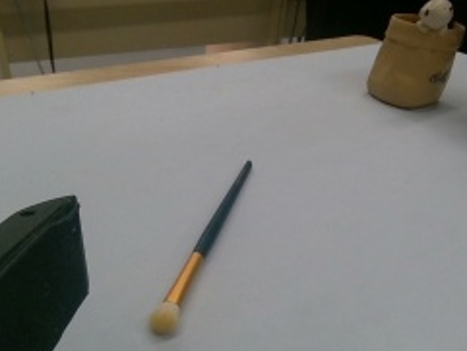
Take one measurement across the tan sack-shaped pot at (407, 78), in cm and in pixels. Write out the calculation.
True size ≈ 7.2 cm
Edges: (379, 47), (448, 72)
Size in pixels = √((448 - 379)² + (72 - 47)²) = 73 px
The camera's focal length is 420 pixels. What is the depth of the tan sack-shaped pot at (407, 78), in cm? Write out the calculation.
Depth = focal length · true size / size in pixels = 420 · 7.2 / 73 = 41.4 cm
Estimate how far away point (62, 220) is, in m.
0.083
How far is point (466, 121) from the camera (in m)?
0.418
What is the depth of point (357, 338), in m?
0.189
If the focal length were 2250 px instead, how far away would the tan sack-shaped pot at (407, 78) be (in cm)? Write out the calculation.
Depth = focal length · true size / size in pixels = 2250 · 7.2 / 73 = 221.9 cm
